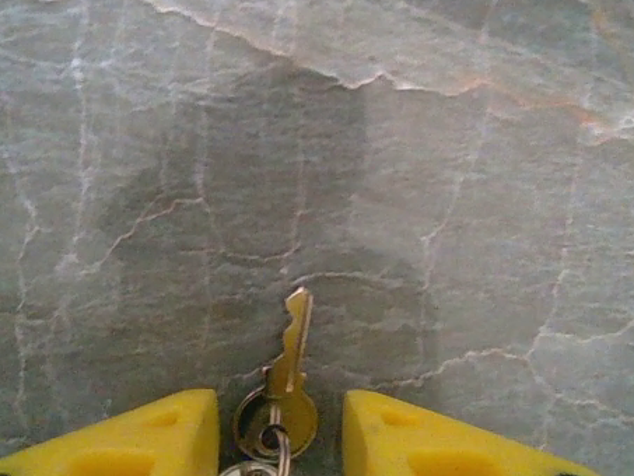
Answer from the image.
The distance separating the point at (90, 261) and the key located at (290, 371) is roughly 3.8 cm.
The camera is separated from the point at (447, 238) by 9.2 cm.
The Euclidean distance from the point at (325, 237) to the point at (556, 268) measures 3.9 cm.
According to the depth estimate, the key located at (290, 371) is 9.3 cm from the camera.
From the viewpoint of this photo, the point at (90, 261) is 8.8 cm away.
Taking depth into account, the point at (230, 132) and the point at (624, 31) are 6.5 cm apart.
